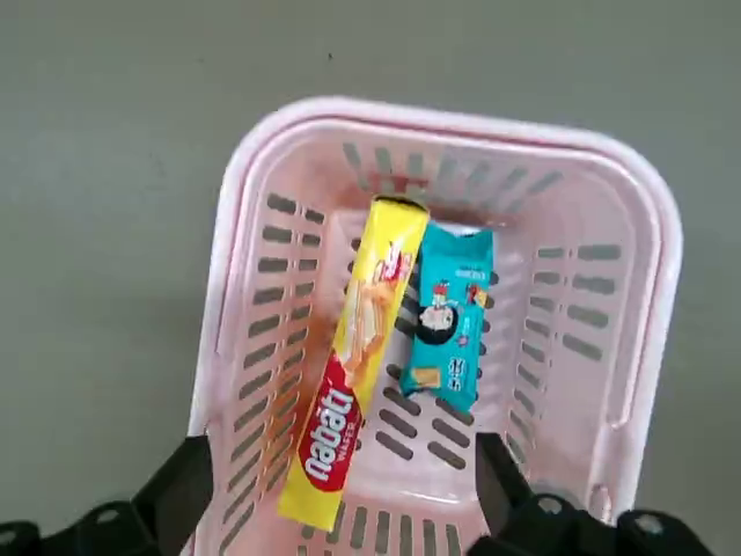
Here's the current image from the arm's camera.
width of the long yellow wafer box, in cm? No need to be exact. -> 3 cm.
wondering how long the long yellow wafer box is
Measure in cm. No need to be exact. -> 20 cm.
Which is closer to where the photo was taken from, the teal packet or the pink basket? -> The pink basket.
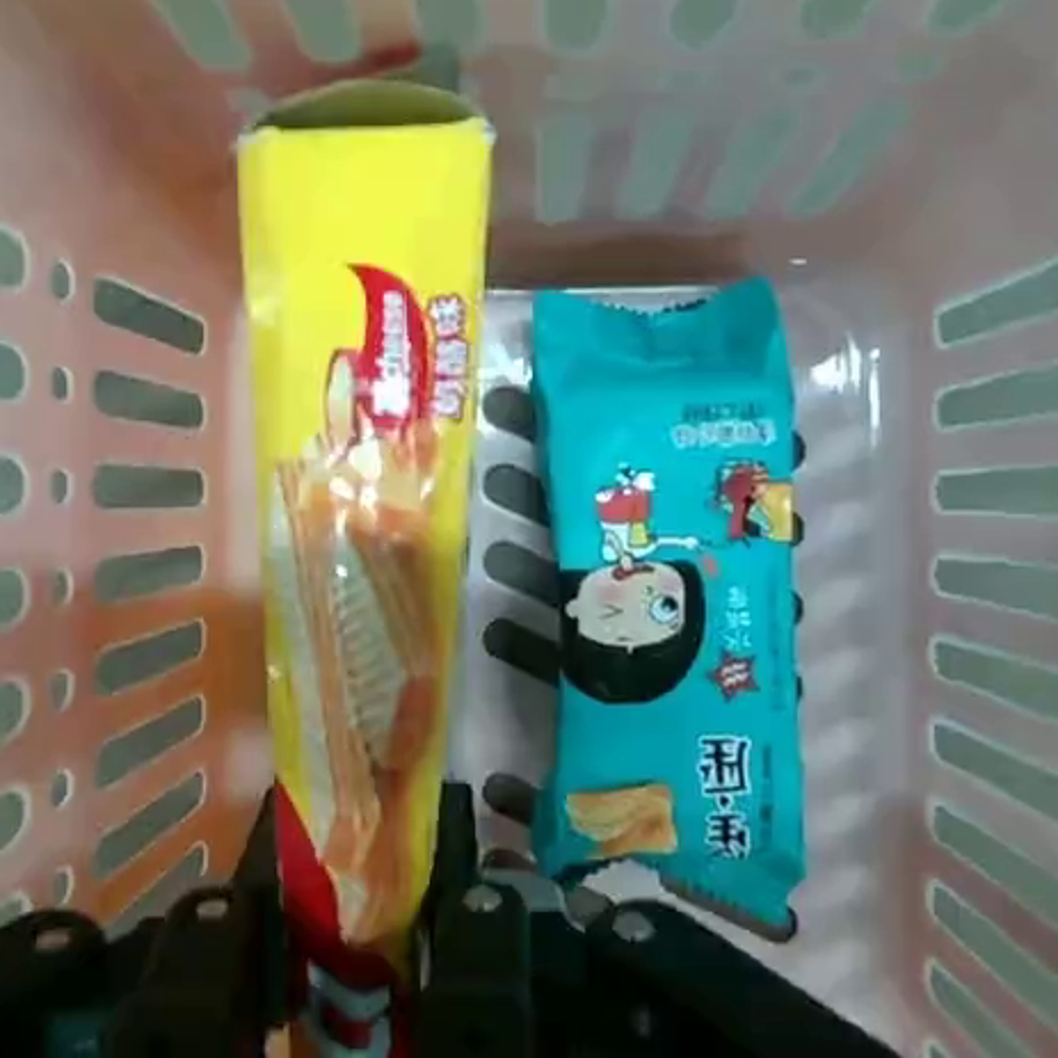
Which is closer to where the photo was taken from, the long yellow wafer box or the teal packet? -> The long yellow wafer box.
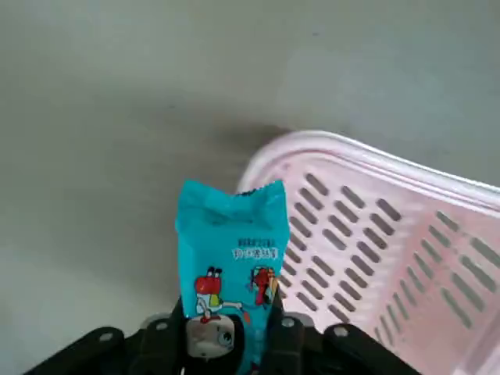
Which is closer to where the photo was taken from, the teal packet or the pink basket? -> The teal packet.
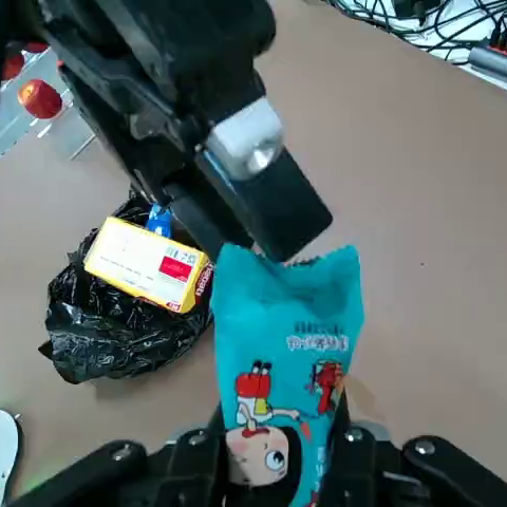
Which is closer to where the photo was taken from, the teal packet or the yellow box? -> The teal packet.
